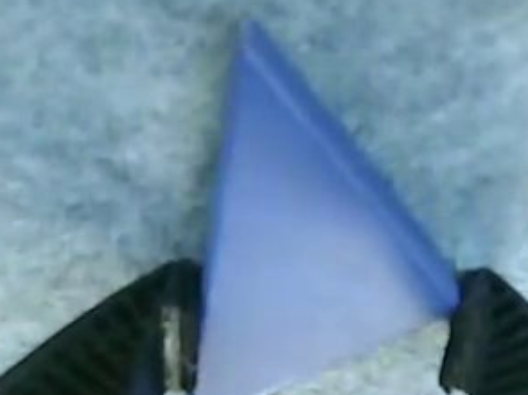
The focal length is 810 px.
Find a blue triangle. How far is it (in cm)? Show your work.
Pixel: (308, 223)
Edge pixels: (211, 222), (437, 248)
Apparent span = sqrt((437 - 211)**2 + (248 - 222)**2) = 227 px
Actual span ~ 3.0 cm
Distance from the camera = focal length * actual span / apparent span = 810 * 3.0 / 227 = 10.7 cm
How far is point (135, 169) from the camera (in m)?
0.110
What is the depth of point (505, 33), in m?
0.094
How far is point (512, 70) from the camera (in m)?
0.096
